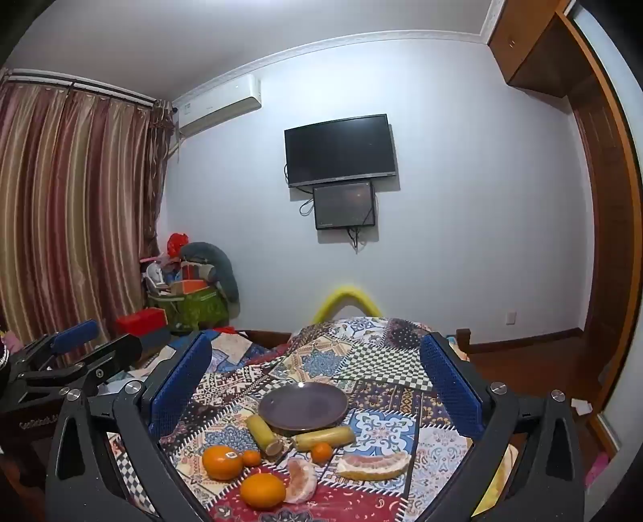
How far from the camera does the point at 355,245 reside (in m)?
1.634

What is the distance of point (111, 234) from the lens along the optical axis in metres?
1.429

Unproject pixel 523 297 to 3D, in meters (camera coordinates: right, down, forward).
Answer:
(1.524, 0.228, 1.325)

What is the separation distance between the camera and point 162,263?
72.91 inches

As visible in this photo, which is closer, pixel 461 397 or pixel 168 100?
pixel 461 397

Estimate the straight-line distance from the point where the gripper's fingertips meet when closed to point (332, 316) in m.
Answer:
1.641

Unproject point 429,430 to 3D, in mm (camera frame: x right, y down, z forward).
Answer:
(214, 306, 352)

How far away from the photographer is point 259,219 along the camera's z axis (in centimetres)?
179.9

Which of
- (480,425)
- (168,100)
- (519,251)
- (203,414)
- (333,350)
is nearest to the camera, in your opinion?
(480,425)

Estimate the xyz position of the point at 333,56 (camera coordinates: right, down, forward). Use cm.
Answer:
(15.2, -163.4, 142.1)

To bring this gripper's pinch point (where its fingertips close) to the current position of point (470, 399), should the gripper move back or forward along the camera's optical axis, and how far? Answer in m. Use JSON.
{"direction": "back", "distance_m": 0.063}

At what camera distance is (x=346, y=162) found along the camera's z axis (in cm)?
148.9

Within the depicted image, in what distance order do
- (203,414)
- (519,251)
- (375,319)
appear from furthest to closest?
(519,251)
(375,319)
(203,414)

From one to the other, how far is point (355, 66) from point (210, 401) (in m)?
2.112

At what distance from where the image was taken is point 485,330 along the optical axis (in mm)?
1454

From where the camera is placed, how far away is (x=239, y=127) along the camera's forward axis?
1741mm

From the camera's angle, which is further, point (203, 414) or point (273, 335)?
point (273, 335)

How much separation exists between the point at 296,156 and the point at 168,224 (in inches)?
55.82

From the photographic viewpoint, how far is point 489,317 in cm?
143.1

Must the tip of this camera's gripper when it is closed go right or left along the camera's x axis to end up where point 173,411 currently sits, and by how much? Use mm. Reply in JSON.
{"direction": "left", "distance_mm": 55}

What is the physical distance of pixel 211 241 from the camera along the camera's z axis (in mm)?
1949

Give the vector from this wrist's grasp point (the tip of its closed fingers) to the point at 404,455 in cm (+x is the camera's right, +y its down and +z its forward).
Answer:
(14.5, 26.9, 16.7)

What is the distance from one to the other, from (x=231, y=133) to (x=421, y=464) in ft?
7.330

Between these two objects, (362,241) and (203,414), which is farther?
(362,241)

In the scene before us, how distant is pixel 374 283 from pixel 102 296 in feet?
6.711

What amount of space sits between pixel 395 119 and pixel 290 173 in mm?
823

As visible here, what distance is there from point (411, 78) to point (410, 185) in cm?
84.4
